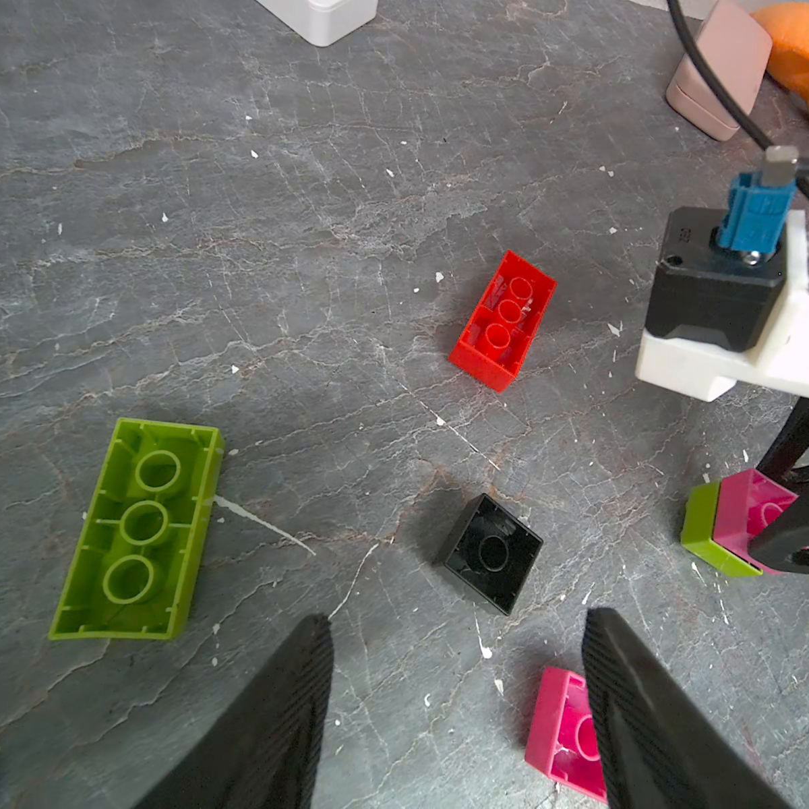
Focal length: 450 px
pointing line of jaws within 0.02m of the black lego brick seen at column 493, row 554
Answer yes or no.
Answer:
No.
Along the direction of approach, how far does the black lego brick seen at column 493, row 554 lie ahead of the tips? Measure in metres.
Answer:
0.071m.
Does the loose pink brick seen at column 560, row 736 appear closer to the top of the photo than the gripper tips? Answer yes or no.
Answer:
No.
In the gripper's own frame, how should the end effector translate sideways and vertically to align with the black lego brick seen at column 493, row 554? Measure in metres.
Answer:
0.013m to the right; 0.050m down.
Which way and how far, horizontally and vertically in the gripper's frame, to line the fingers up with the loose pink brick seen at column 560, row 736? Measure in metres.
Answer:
0.037m to the right; 0.095m down.
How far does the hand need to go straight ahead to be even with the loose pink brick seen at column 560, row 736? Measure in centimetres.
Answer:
3.2cm.
